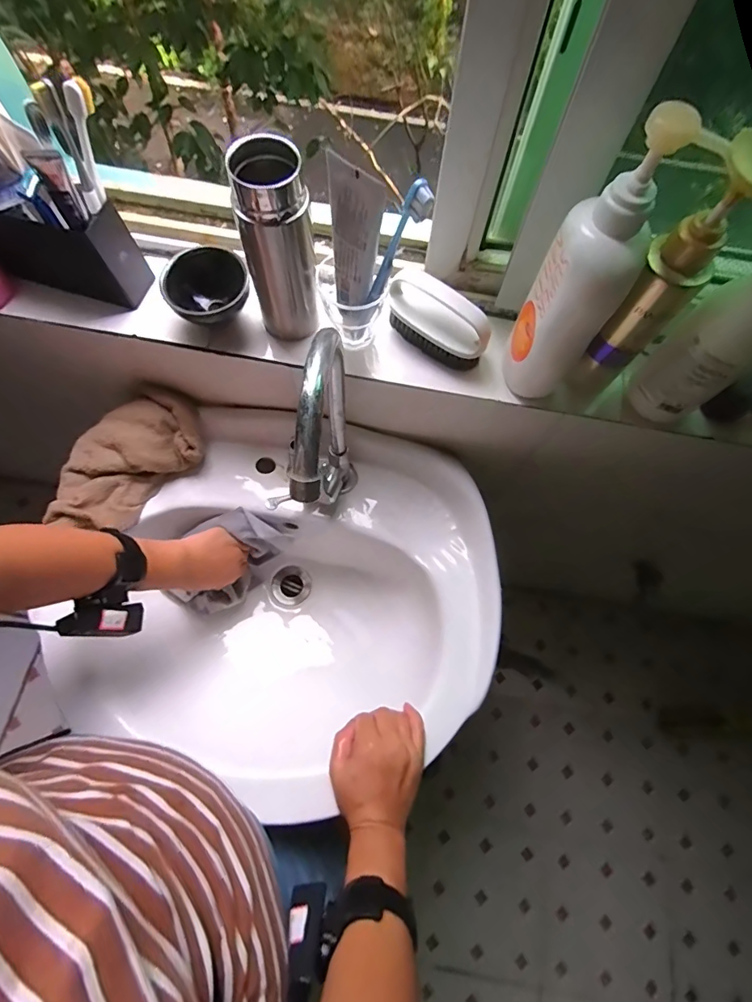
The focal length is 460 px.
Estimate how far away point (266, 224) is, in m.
0.395
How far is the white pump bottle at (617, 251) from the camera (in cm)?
37.7
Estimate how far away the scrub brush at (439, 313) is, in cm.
47.9
